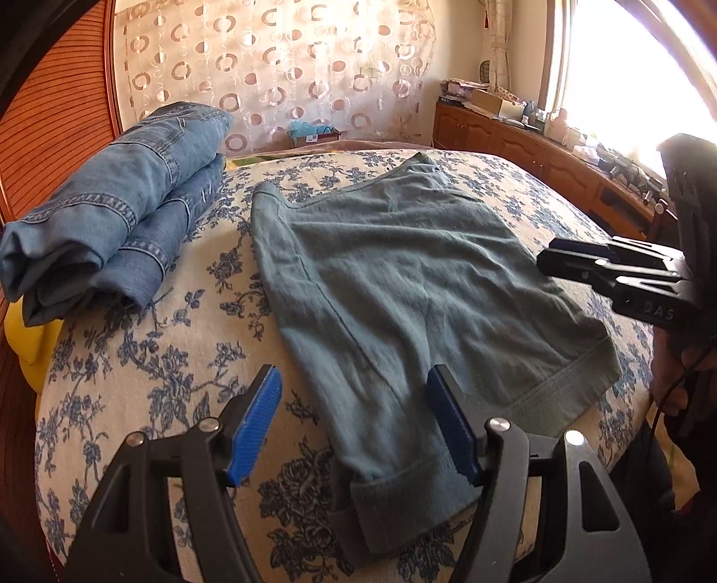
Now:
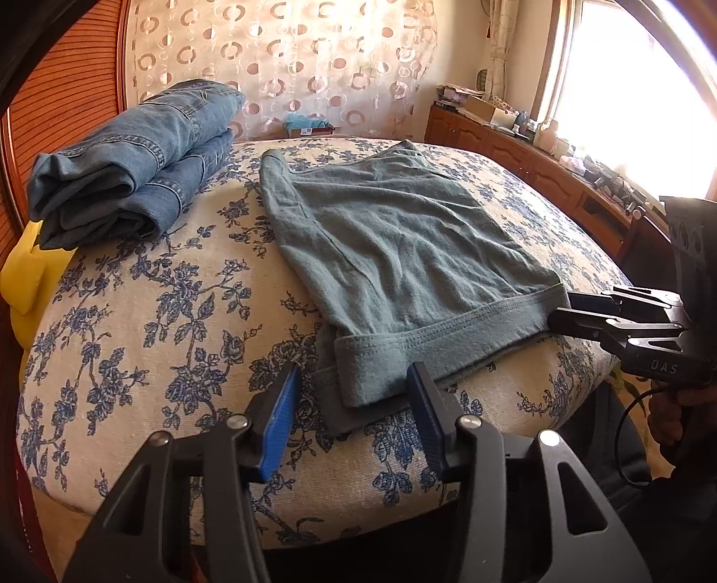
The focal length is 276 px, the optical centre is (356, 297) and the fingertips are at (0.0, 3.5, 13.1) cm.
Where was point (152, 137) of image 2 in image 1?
[117, 191]
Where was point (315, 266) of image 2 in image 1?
[322, 367]
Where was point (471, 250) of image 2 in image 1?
[510, 305]
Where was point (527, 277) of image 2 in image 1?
[573, 333]
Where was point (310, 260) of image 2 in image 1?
[316, 356]
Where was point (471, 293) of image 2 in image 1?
[512, 376]
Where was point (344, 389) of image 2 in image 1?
[366, 534]
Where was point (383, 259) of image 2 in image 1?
[408, 345]
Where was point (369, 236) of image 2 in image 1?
[387, 308]
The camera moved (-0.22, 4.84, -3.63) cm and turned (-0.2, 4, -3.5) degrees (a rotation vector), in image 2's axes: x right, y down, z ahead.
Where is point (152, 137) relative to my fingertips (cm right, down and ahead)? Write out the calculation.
Match in image 1: (117, 191)
Lens distortion: large, but it mostly cancels out here
With the camera's turn undone = (117, 191) rotated by (0.2, -4, 3.5) degrees = (88, 167)
Shift in x = 88 - 152 = -64 px
Pixels from centre = 88 - 356 = -268 px
Depth = (focal length × move right - pixels from centre × move ahead) / shift = (276 × (-0.22) - (-268) × (-3.63)) / (-64) = (-60.72 - 972.84) / (-64) = -1033.56 / (-64) = 16.1 cm
Right of the camera ≈ -18.0 cm
Down from the camera ≈ -14.2 cm
Offset = (right, down, depth) - fingertips = (-18.0, -14.2, 16.1) - (0.0, 3.5, 13.1) = (-18.0, -17.7, 3.0) cm
Between the fingers? no
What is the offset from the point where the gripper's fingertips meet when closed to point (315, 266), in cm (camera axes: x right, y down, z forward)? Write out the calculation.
Match in image 1: (322, 367)
Lens distortion: small
With the camera's turn undone = (322, 367) rotated by (0.2, -4, 3.5) degrees = (298, 364)
Shift in y = 364 - 266 = 98 px
Pixels from centre = 364 - 297 = 67 px
Depth = (focal length × move down - pixels from centre × move ahead) / shift = (276 × 4.84 - 67 × (-3.63)) / 98 = (1335.84 - (-243.21)) / 98 = 1579.05 / 98 = 16.1 cm
Right of the camera = (x - centre x) × depth / focal length = (315 - 356) × 16.1 / 276 = -2.4 cm
Down from the camera = (y - centre y) × depth / focal length = (266 - 297) × 16.1 / 276 = -1.8 cm
Offset = (right, down, depth) - fingertips = (-2.4, -1.8, 16.1) - (0.0, 3.5, 13.1) = (-2.4, -5.3, 3.0) cm
Between the fingers? no
